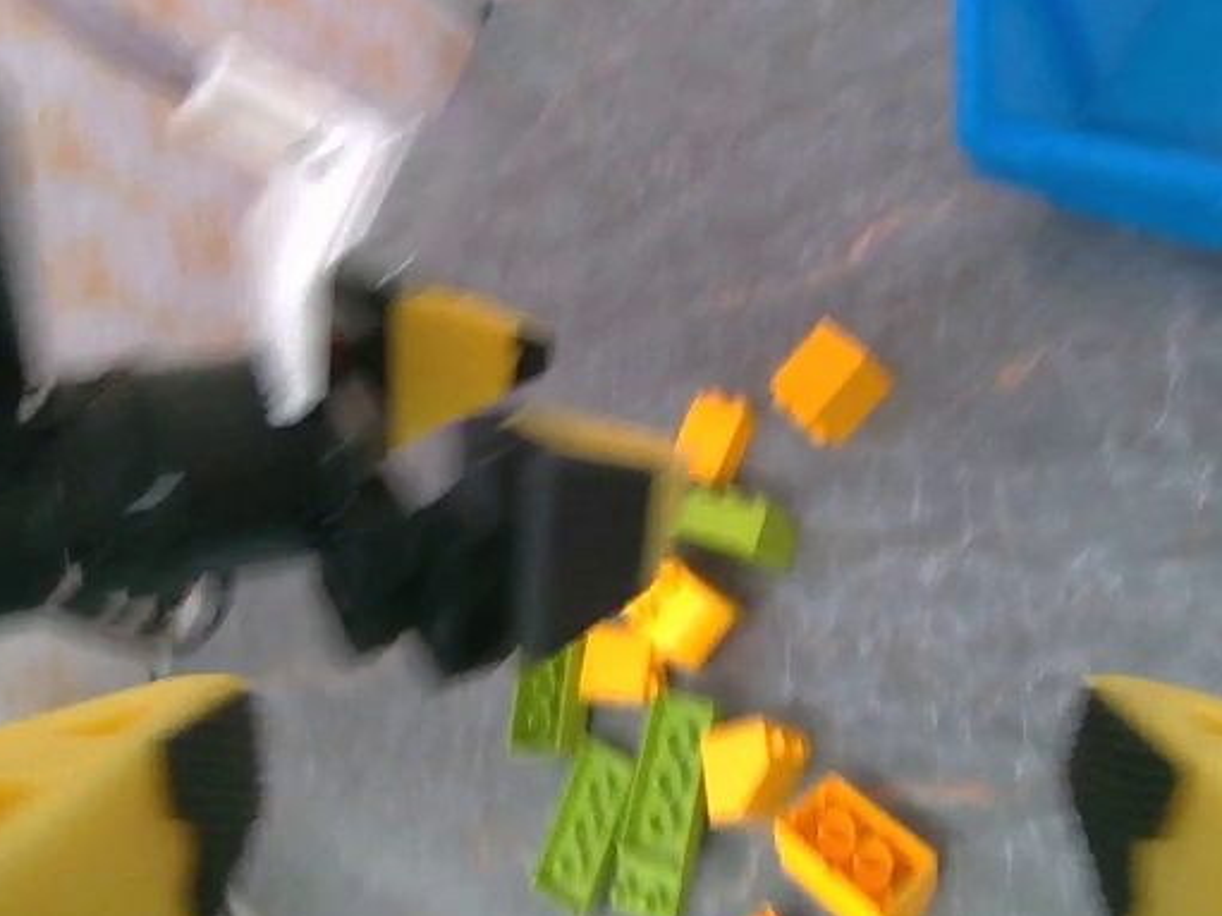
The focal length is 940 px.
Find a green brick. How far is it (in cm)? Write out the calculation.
Location: (579, 847)
Opposite edges: (562, 904), (613, 750)
Apparent size = sqrt((613 - 562)^2 + (904 - 750)^2) = 162 px
Actual size ≈ 6.6 cm
Distance = focal length * actual size / apparent size = 940 * 6.6 / 162 = 38.3 cm
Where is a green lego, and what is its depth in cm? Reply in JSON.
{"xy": [546, 704], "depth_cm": 43.7}
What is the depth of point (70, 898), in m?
0.067
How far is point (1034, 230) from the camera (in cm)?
42.3
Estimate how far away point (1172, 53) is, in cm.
42.0
